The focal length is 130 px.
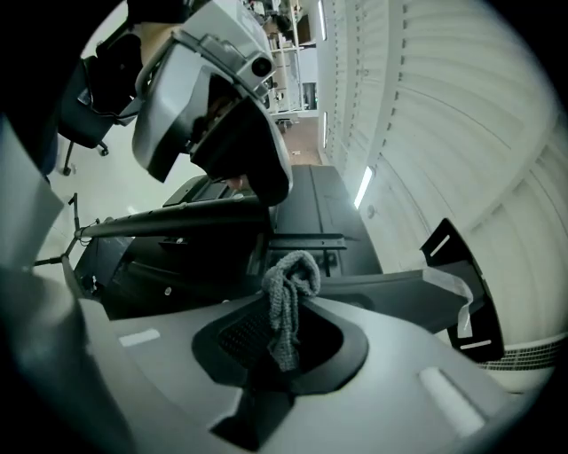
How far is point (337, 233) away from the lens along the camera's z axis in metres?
0.244

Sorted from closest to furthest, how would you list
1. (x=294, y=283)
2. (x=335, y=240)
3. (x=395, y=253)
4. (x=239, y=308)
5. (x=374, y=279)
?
(x=239, y=308) → (x=294, y=283) → (x=374, y=279) → (x=335, y=240) → (x=395, y=253)

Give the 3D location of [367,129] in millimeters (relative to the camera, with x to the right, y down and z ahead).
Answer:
(1589, -1882, 1984)

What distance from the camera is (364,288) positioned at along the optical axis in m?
0.116

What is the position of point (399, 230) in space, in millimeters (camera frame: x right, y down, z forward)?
(1583, 44, 1515)

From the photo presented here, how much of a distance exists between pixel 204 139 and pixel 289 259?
13.4cm

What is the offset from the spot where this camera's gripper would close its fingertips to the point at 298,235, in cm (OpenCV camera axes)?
(3.2, -3.7, 13.6)

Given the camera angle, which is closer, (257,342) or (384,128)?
(257,342)

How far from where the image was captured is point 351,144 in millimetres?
2909

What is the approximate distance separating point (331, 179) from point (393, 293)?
1.480 feet

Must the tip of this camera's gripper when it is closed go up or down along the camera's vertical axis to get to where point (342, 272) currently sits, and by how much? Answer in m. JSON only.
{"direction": "down", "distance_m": 0.032}

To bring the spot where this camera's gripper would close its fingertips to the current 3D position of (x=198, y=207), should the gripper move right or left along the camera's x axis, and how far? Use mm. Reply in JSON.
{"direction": "left", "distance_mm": 113}

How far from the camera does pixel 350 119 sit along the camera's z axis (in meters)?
2.588

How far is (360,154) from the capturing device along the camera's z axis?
2473mm

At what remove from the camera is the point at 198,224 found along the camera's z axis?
16.7 centimetres

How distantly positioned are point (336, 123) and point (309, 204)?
4.864 meters

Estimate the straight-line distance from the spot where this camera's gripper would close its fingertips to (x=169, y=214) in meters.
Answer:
0.198

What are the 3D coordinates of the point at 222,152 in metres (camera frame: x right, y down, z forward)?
(-0.056, -0.066, 0.104)

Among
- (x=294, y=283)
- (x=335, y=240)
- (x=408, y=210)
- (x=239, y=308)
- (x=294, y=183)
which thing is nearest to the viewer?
(x=239, y=308)

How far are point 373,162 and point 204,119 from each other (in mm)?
2710

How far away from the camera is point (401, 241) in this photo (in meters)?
1.466

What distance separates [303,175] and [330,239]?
34.0 centimetres

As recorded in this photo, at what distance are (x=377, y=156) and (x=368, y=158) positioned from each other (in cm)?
15.7

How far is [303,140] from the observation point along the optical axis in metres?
5.074

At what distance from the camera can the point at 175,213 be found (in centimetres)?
17.0

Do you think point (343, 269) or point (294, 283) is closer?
point (294, 283)

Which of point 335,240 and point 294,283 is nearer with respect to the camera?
point 294,283
